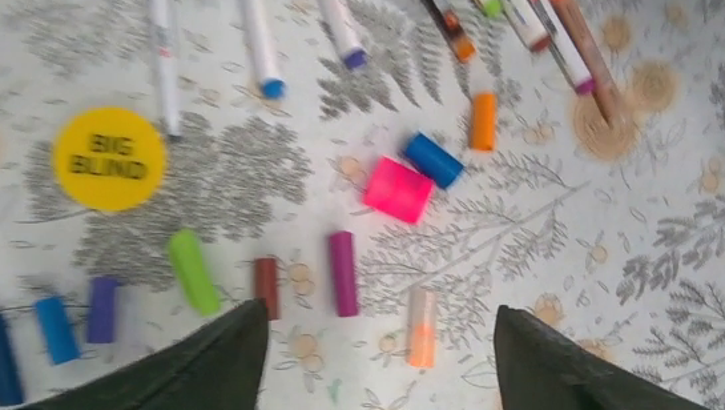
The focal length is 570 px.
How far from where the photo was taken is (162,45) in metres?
0.288

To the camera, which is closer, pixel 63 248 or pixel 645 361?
pixel 63 248

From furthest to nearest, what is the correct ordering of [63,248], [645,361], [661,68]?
1. [661,68]
2. [645,361]
3. [63,248]

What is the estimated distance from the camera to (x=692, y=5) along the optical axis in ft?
1.167

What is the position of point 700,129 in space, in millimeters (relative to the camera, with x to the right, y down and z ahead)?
(206, -46, 343)

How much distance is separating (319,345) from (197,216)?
88mm

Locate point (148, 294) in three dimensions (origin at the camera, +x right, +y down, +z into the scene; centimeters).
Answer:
(-10.2, 4.3, 27.4)

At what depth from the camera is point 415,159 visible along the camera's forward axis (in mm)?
298

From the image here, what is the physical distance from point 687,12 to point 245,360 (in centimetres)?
35.4

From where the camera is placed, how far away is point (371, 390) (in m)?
0.285

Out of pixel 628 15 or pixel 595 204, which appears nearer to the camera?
pixel 595 204

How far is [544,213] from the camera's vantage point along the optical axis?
31.6 centimetres

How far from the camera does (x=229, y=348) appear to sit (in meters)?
0.119

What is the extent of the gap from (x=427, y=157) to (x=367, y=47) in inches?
2.74

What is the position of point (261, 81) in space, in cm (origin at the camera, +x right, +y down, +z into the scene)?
(-5.0, -6.0, 29.1)

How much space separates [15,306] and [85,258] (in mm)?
37

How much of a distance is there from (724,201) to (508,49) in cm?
16.2

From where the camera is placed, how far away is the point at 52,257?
0.885 ft

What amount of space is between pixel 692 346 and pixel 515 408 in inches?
10.10

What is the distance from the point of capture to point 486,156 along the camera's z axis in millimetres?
316

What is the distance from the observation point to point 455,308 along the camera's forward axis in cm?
29.9

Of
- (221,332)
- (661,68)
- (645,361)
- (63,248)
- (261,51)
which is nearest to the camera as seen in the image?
(221,332)
